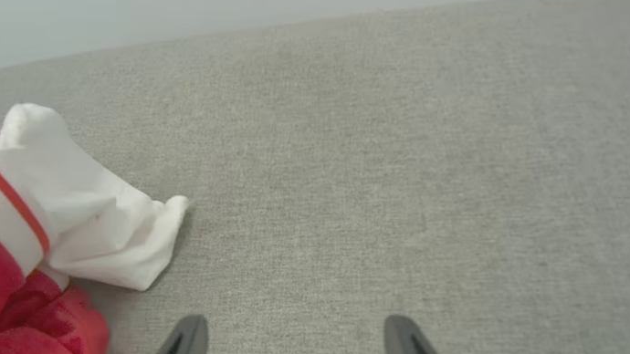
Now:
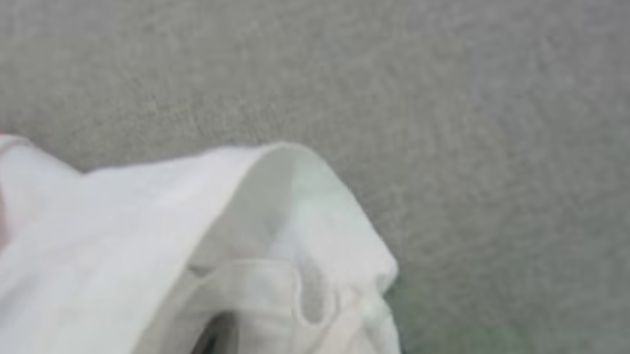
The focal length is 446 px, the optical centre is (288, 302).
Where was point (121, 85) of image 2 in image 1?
[517, 299]
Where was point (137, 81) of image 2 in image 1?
[530, 300]
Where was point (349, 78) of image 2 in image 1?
out of view
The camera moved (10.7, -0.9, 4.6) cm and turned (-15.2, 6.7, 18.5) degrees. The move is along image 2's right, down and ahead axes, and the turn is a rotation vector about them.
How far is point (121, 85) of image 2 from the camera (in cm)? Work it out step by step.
In image 1: (517, 299)
Lens distortion: small
Without the rotation = (517, 299) rotated by (15.2, -6.7, -18.5) degrees = (434, 117)
Disparity in x = 434 - 121 = 313 px
Pixels from centre = 434 - 288 = 146 px
Depth = (focal length · move right - pixels from centre · move ahead) / disparity = (446 · 10.7 - 146 · 4.6) / 313 = (4772.2 - 671.6) / 313 = 4100.6 / 313 = 13.1 cm
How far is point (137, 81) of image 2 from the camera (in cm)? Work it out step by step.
In image 1: (530, 300)
Lens distortion: small
Without the rotation = (530, 300) rotated by (15.2, -6.7, -18.5) degrees = (447, 114)
Disparity in x = 447 - 137 = 310 px
Pixels from centre = 447 - 288 = 159 px
Depth = (focal length · move right - pixels from centre · move ahead) / disparity = (446 · 10.7 - 159 · 4.6) / 310 = (4772.2 - 731.4) / 310 = 4040.8 / 310 = 13.0 cm
